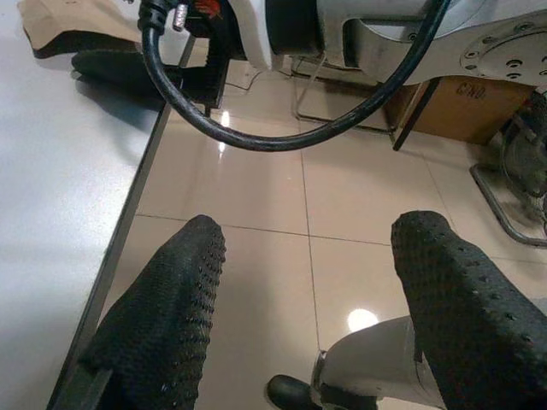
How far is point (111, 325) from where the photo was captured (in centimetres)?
6.0

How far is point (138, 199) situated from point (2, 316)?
0.07 metres

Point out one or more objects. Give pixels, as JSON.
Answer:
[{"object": "tiled floor", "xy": [342, 248]}]

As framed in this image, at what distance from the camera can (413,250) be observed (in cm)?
8.9

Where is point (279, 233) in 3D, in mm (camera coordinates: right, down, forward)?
(7, 87, 1039)

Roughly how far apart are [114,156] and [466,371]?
6.57 inches

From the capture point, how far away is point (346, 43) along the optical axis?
0.16 metres

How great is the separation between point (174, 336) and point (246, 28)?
0.13 metres

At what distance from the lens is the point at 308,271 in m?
0.98

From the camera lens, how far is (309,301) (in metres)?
0.93

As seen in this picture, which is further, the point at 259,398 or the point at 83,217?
the point at 259,398

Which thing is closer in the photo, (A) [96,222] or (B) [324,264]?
(A) [96,222]

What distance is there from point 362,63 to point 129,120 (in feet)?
0.41

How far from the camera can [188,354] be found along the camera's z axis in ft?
0.23

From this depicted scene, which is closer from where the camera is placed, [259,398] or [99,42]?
[99,42]

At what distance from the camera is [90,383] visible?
54mm

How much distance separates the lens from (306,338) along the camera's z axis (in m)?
0.86

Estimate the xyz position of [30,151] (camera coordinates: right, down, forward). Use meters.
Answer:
(-0.116, -0.025, 0.162)
